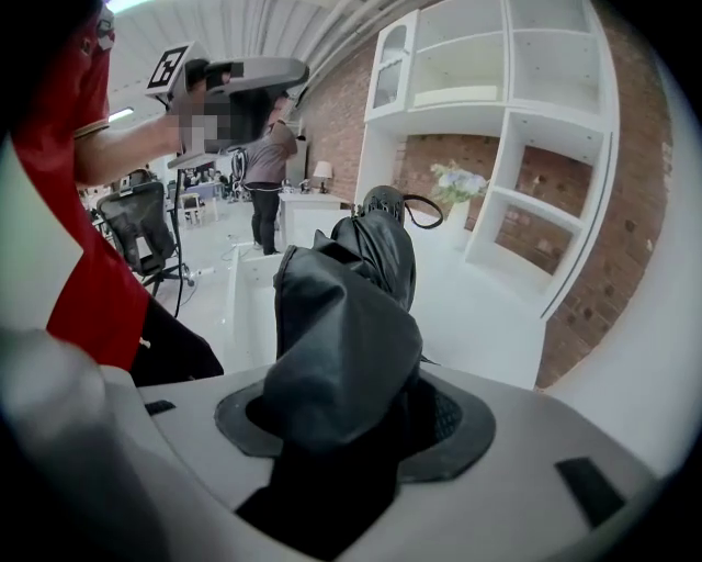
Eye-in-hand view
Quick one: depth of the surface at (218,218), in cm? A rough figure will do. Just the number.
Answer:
269
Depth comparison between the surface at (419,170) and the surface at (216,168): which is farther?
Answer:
surface at (216,168)
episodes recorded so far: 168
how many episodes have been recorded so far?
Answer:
168 episodes have been recorded so far.
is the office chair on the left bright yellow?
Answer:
No, it's black.
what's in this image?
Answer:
A fisheye wrist view of a folded black umbrella in front of a white shelving unit with a vase of flowers, with people and an office chair off to the left.
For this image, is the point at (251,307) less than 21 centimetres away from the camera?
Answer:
no
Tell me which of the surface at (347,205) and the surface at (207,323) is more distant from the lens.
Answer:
surface at (347,205)
